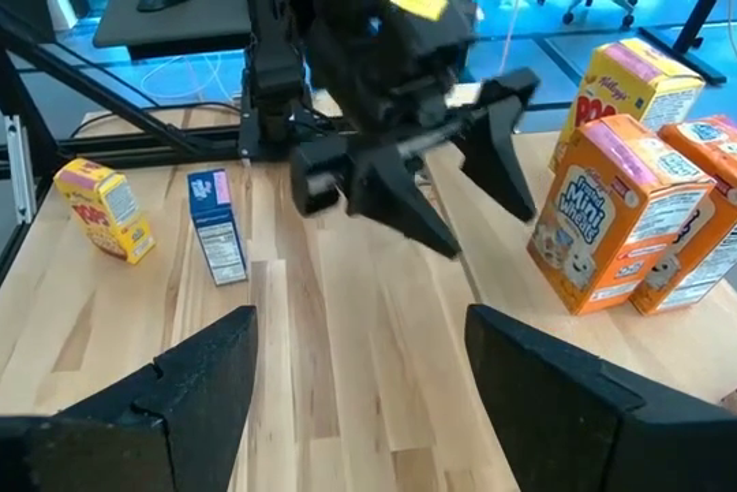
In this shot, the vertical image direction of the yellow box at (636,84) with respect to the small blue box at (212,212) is up.
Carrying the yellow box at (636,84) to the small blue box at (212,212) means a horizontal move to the left in the frame.
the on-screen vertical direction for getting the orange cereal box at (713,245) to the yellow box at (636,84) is up
